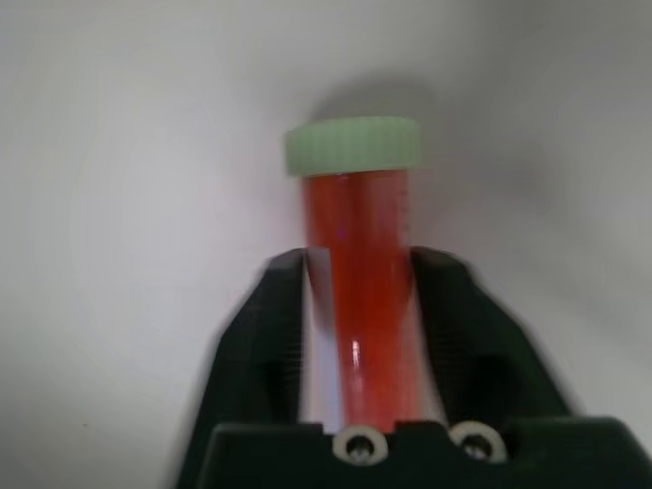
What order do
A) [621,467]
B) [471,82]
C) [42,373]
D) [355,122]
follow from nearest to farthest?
[621,467] < [355,122] < [471,82] < [42,373]

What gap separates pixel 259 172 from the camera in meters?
0.115

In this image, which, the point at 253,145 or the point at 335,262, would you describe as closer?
the point at 335,262

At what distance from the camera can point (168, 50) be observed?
4.35 inches

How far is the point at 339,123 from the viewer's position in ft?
0.269

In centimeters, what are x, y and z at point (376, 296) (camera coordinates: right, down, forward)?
(1.3, 1.2, 9.4)

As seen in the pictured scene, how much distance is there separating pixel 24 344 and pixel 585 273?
0.177 m

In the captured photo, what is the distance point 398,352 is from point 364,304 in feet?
0.054

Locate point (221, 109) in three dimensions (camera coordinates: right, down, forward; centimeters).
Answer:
(-2.8, -3.7, 11.2)

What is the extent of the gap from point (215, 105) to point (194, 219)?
0.033 meters

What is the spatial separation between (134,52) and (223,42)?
0.084 feet

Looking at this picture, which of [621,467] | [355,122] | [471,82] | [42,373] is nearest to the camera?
[621,467]

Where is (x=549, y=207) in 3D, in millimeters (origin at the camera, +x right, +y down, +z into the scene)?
(65, -10, 114)

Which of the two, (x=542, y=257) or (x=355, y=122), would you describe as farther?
(x=542, y=257)

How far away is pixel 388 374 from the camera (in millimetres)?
99

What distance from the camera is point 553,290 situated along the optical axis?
0.118m

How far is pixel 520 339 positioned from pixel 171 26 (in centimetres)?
11.4

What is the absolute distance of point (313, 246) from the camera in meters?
0.096

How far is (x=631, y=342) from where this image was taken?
123 millimetres

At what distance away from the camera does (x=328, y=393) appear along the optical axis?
0.344 ft

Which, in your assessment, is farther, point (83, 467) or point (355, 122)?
point (83, 467)

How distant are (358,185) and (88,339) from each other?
0.103m

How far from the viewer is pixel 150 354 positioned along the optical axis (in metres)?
0.129
